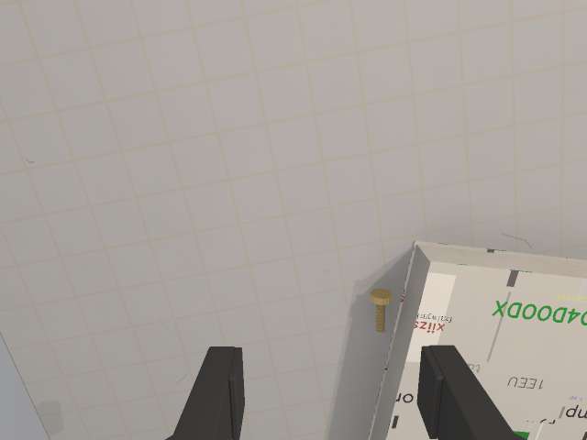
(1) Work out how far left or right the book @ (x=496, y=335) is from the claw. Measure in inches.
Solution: Right: 4.4 in.
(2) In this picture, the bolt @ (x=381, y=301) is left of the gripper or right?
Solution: Right.
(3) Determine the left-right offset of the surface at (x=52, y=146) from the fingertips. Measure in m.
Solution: Left: 0.150 m.
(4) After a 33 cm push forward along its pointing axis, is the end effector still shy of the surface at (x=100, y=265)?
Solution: No.
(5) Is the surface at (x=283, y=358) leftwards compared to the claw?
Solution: Yes.
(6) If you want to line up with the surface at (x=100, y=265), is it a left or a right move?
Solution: Left.
